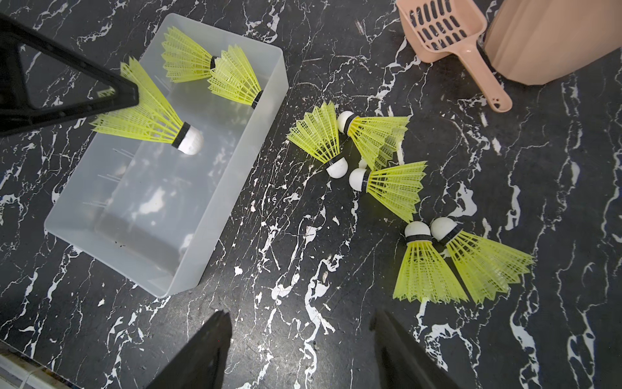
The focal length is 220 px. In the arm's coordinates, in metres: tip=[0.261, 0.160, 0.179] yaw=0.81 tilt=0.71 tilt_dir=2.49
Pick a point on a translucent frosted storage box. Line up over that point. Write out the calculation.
Translucent frosted storage box: at (145, 203)
Going straight down, the gripper lands at: (316, 278)
Gap right in the image ≈ -0.232 m
Gap up in the image ≈ 0.088 m
Image right, in the arm's axes = (cos(yaw), sin(yaw)) = (cos(0.81), sin(0.81)) = (0.689, 0.724)
Image up, in the arm's axes = (-sin(yaw), cos(yaw)) = (-0.724, 0.689)
Move = gap right × image right + gap up × image up = -0.232 × (0.689, 0.724) + 0.088 × (-0.724, 0.689) = (-0.224, -0.107) m
New position = tip + move = (0.261, 0.160) + (-0.224, -0.107) = (0.037, 0.053) m
Distance to move = √((-0.224)² + (-0.107)²) = 0.248 m
Lined up before the move (within 0.02 m)? 0.248 ≥ 0.02, so no
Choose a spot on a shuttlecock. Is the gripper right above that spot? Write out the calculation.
Shuttlecock: at (491, 265)
Going straight down, the gripper lands at: (316, 278)
Gap right in the image ≈ 0.167 m
Gap up in the image ≈ 0.019 m
Image right, in the arm's axes = (cos(yaw), sin(yaw)) = (cos(0.81), sin(0.81)) = (0.689, 0.724)
Image up, in the arm's axes = (-sin(yaw), cos(yaw)) = (-0.724, 0.689)
Move = gap right × image right + gap up × image up = 0.167 × (0.689, 0.724) + 0.019 × (-0.724, 0.689) = (0.101, 0.134) m
New position = tip + move = (0.261, 0.160) + (0.101, 0.134) = (0.362, 0.294) m
Distance to move = √(0.101² + 0.134²) = 0.168 m
Lined up (within 0.02 m)? 0.168 ≥ 0.02, so no
